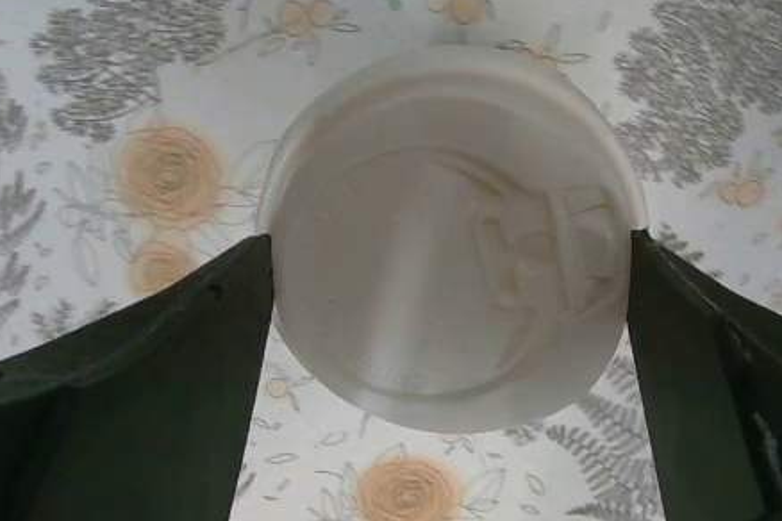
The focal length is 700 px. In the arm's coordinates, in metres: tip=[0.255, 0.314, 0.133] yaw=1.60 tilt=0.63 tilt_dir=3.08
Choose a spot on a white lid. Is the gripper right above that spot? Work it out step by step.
White lid: pixel (406, 209)
Spot straight below the gripper: (451, 251)
Error right in the image ≈ -0.010 m
Error up in the image ≈ 0.009 m
Image right, in the arm's axes = (cos(yaw), sin(yaw)) = (cos(1.60), sin(1.60)) = (-0.029, 1.000)
Image up, in the arm's axes = (-sin(yaw), cos(yaw)) = (-1.000, -0.029)
Move = error right × image right + error up × image up = -0.010 × (-0.029, 1.000) + 0.009 × (-1.000, -0.029) = (-0.009, -0.010) m
Goal = tip + move = (0.255, 0.314) + (-0.009, -0.010) = (0.246, 0.304) m
Distance to move = √((-0.009)² + (-0.010)²) = 0.013 m
Lined up (within 0.02 m)? 0.013 < 0.02, so yes
